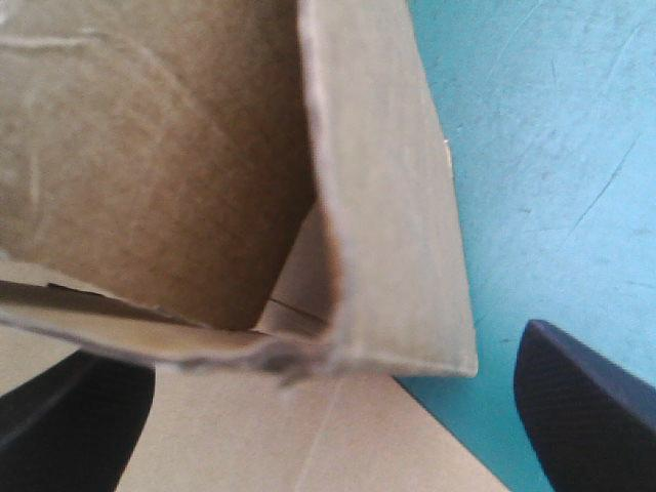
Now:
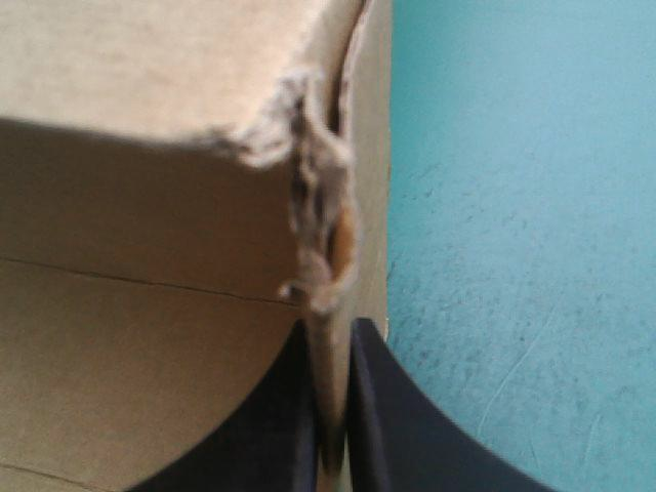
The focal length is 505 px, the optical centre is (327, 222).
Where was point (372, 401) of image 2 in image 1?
on the gripper
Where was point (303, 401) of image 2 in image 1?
on the gripper
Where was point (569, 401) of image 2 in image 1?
[608, 17]
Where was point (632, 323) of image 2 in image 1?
out of view
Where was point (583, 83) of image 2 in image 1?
out of view
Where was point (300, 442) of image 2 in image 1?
on the gripper
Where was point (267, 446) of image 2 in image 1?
on the gripper
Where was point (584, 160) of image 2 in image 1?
out of view
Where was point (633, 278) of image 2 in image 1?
out of view
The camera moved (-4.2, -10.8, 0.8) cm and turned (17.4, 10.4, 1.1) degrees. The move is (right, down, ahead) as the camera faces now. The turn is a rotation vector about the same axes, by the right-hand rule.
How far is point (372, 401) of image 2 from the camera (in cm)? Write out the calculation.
Same point in image 1: it moves with the camera, so can't triangulate
Estimated depth: about 8.3 cm
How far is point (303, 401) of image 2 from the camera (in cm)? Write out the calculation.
Same point in image 1: it moves with the camera, so can't triangulate
Estimated depth: about 8.3 cm
